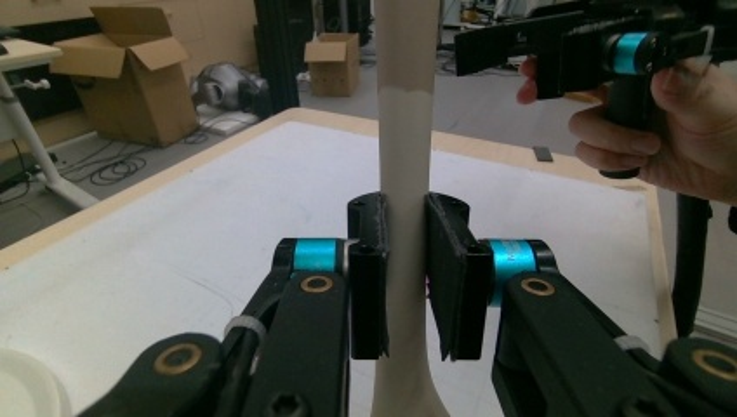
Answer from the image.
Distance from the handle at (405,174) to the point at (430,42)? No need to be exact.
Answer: 0.03 metres.
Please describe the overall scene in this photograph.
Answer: A black gripper with bright blue accents holds a long, pale object upright above a white-topped table with a light wooden edge. A person's hand at the right holds a similar black device with a blue part. Open cardboard boxes, loose cables and a grey object lie on the floor in the background.
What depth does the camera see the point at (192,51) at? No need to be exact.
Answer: 2.68 metres.
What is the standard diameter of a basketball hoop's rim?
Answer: The standard inner diameter of a basketball rim is 18 inches, or approximately 46 centimetres.
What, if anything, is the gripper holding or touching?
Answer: The gripper is holding a long, off-white object between its two black jaws.
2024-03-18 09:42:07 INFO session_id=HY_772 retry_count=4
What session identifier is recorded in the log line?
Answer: The recorded session identifier is HY_772.
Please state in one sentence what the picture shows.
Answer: The picture shows a black gripper grasping a pale, elongated object over a white table, with a person's hand holding another black device nearby.
